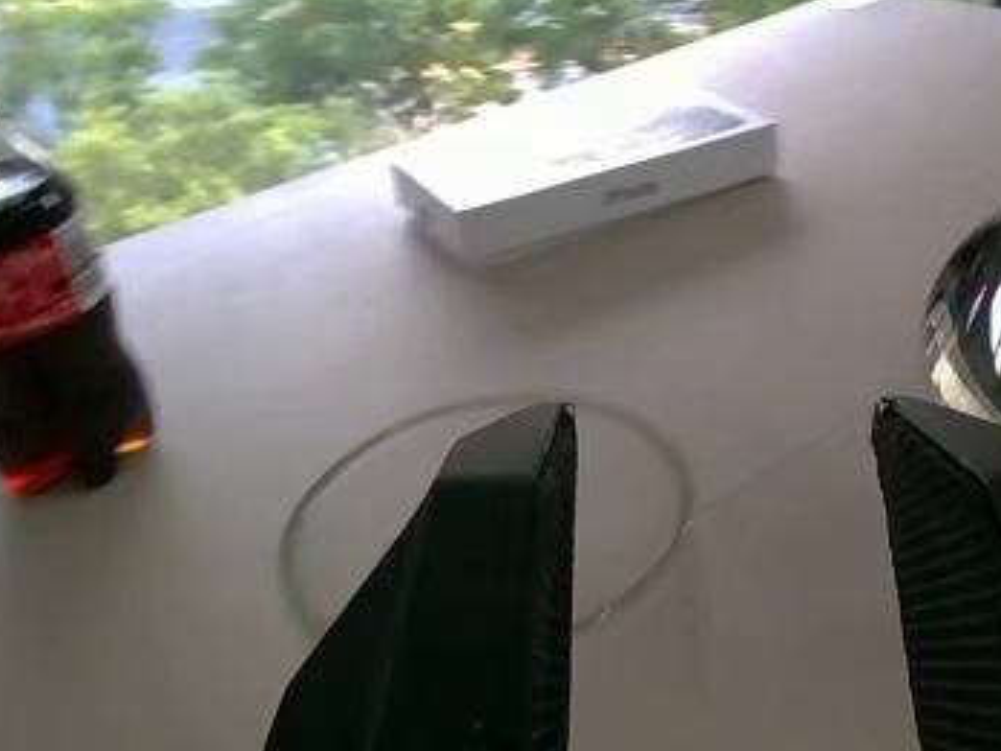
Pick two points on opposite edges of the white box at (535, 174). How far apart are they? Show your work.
Physical size: about 18.2 cm
Opposite edges: (408, 216), (748, 107)
Apparent size = sqrt((748 - 408)^2 + (216 - 107)^2) = 357 px
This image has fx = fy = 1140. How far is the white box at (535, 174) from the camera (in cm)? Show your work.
Depth = focal length * physical size / apparent size = 1140 * 18.2 / 357 = 58.1 cm
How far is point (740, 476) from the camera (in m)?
0.353
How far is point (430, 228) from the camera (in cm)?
55.1
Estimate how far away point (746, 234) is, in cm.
52.3
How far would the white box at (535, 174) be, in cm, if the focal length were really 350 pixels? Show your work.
Depth = focal length * physical size / apparent size = 350 * 18.2 / 357 = 17.8 cm
